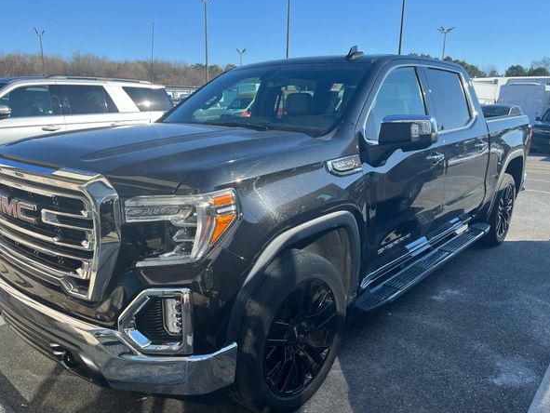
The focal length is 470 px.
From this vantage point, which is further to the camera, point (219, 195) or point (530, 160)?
point (530, 160)

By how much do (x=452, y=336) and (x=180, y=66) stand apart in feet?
186

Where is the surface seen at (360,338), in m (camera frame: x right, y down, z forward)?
(0.61, 0.94, 3.38)

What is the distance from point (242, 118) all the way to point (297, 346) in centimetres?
164

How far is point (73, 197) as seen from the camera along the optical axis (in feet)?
6.51

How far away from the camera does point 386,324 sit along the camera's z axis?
3.62 metres

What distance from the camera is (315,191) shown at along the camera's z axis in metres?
2.47

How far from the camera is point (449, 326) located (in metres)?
3.59

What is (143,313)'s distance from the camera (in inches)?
77.0

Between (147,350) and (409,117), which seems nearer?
(147,350)

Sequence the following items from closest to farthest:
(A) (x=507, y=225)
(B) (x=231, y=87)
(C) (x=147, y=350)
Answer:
(C) (x=147, y=350) < (B) (x=231, y=87) < (A) (x=507, y=225)

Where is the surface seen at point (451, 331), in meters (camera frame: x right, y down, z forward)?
(1.32, 0.93, 3.52)

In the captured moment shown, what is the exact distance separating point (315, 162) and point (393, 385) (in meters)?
1.43

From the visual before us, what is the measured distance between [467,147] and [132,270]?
3.36 m

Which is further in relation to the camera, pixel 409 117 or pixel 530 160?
pixel 530 160

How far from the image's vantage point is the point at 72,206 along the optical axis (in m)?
2.02

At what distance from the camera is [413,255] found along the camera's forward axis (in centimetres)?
380

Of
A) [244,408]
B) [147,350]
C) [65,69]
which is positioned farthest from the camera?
[65,69]

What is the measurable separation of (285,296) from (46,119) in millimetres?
6750

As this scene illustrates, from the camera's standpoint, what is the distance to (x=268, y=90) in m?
3.64

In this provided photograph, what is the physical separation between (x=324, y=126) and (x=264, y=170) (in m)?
0.84

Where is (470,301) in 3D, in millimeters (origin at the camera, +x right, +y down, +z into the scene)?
(1681, 821, 4074)

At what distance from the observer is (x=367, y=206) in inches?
114
